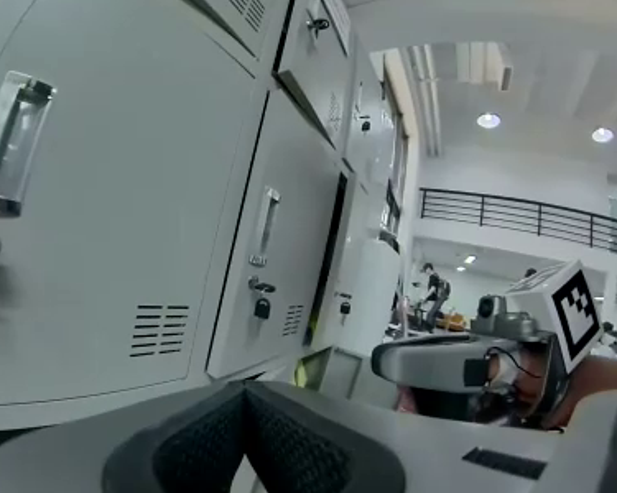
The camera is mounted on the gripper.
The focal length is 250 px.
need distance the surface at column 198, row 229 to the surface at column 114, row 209 approx. 10.0 centimetres
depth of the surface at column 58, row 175 approx. 12.6 centimetres
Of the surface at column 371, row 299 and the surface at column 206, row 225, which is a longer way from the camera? the surface at column 371, row 299
